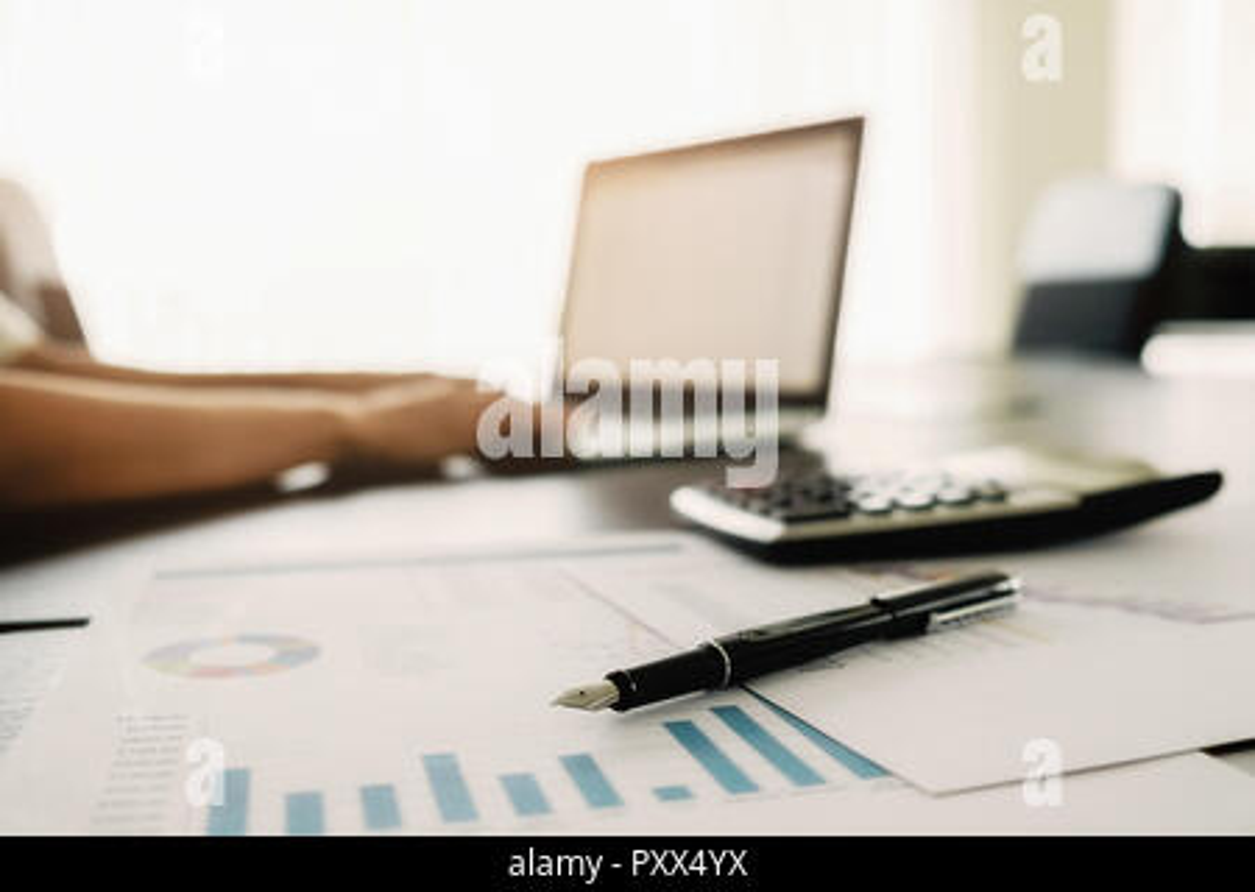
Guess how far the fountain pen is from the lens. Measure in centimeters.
about 52.2cm
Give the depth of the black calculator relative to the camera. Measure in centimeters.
about 68.2cm
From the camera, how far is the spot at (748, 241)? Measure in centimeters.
about 96.9cm
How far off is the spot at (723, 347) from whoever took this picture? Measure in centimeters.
about 97.6cm
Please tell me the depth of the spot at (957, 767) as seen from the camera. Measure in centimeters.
about 44.5cm
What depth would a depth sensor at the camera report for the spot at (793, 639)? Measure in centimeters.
about 52.1cm
